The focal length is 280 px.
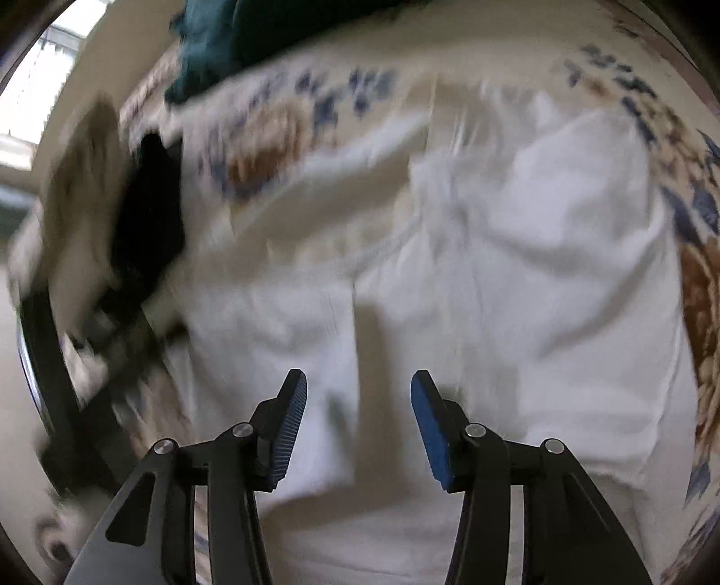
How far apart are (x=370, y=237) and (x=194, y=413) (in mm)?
193

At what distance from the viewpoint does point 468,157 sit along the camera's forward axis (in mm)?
144

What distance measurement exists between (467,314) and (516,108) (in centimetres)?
15.4

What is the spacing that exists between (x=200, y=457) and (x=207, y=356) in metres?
0.141

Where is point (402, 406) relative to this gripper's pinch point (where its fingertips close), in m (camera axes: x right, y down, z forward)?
(0.022, 0.018, 0.006)

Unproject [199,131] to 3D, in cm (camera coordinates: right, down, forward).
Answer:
(-21.6, -23.2, 27.3)

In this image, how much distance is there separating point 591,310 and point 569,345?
0.080ft

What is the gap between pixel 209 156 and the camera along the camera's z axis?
0.825ft

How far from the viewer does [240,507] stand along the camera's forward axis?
0.045 meters

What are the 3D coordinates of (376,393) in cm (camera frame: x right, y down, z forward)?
(1.0, 4.9, 14.1)

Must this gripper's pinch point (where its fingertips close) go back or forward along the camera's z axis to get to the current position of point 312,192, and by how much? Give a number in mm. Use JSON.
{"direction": "forward", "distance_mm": 44}

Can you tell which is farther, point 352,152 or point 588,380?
point 352,152

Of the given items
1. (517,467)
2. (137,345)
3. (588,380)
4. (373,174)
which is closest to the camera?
(517,467)

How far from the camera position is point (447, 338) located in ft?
0.438

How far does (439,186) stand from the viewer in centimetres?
14.8

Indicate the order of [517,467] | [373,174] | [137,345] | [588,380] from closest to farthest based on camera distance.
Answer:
1. [517,467]
2. [588,380]
3. [373,174]
4. [137,345]

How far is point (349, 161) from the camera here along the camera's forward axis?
0.168m

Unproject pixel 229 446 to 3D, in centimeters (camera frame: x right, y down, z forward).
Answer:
(-3.8, 4.2, 6.6)

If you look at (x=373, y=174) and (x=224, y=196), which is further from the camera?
(x=224, y=196)

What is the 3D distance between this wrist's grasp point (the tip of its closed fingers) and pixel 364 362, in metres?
0.018

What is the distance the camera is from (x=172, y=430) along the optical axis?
0.641 feet

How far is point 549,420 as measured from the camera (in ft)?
0.346

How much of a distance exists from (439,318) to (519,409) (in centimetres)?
6.4

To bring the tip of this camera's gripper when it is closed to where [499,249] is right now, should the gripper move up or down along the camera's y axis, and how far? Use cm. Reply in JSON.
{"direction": "up", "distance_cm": 6.5}

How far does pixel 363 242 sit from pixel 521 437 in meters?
0.142

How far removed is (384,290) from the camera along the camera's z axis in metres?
0.151

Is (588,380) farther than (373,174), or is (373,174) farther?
(373,174)
